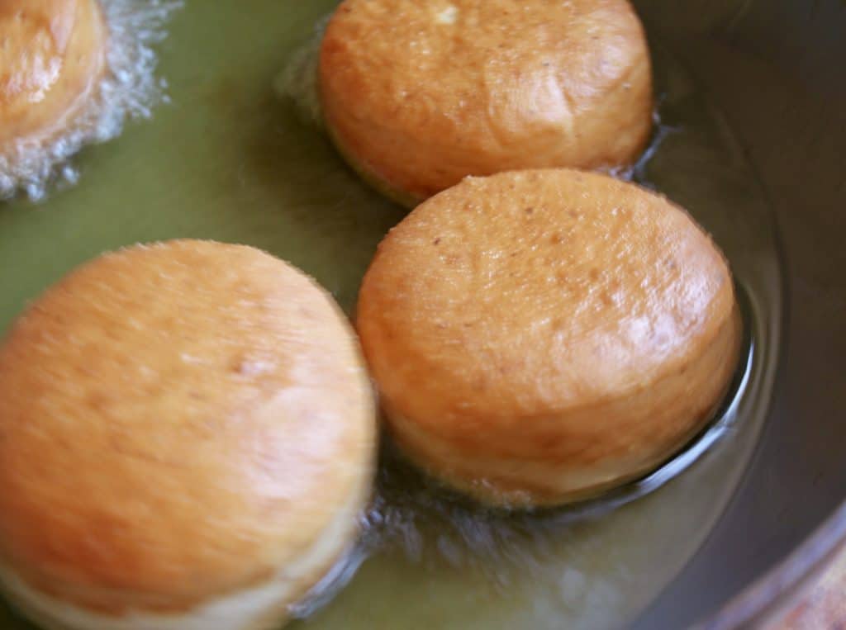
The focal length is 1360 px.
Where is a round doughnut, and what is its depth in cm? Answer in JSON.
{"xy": [547, 335], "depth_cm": 27.6}
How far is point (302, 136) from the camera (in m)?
0.360
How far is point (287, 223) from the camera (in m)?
0.344
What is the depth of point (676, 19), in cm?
36.5
